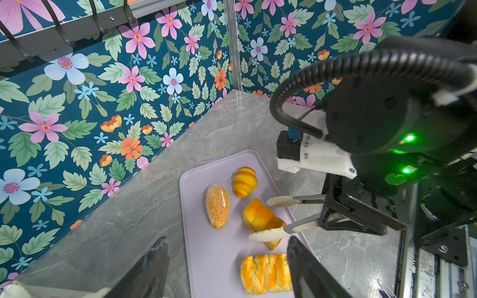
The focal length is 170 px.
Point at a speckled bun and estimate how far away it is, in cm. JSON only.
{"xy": [217, 204], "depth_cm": 41.5}
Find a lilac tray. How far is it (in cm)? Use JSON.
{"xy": [217, 249], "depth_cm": 39.3}
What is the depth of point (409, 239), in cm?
35.0
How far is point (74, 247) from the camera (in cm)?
45.4
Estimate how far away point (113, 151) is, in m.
0.54
